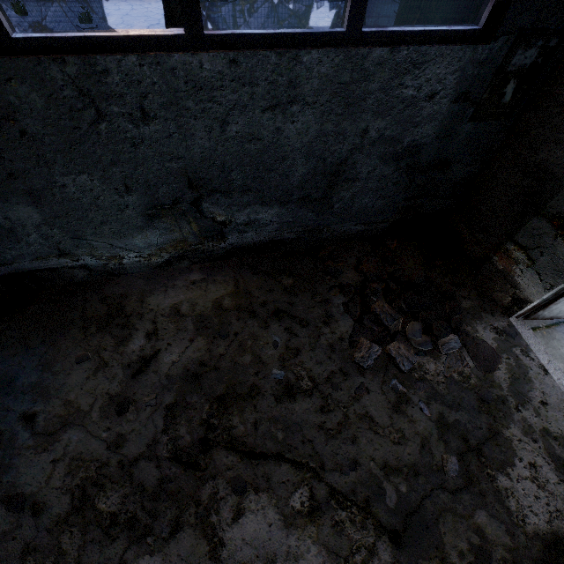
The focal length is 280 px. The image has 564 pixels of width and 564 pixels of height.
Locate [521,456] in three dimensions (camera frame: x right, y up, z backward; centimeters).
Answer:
(259, -188, -305)

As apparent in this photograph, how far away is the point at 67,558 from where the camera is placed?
8.05ft

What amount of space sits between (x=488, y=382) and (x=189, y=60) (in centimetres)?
463

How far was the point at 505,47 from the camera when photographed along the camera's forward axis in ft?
8.91

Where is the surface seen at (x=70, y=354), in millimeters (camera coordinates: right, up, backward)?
(-2579, -888, -3445)

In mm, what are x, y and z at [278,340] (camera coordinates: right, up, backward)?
(-40, -762, -3668)

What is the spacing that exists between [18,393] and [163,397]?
5.29 feet

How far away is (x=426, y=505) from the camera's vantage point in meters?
2.78

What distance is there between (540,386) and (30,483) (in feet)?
18.8

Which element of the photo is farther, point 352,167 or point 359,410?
point 352,167

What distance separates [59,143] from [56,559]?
12.0ft

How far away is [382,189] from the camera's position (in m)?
3.90

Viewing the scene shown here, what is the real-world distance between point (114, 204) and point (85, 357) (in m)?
1.87

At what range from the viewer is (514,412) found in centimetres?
330

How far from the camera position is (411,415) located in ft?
10.6

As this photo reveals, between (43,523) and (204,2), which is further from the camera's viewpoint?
(204,2)

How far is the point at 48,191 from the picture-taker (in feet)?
9.43

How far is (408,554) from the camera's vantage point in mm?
2566

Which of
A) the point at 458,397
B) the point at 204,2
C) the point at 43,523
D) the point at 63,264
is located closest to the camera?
the point at 43,523

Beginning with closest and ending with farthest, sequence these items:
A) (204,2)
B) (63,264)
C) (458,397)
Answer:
(458,397)
(63,264)
(204,2)

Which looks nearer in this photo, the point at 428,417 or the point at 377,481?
the point at 377,481

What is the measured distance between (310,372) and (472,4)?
454cm

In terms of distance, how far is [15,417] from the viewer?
120 inches
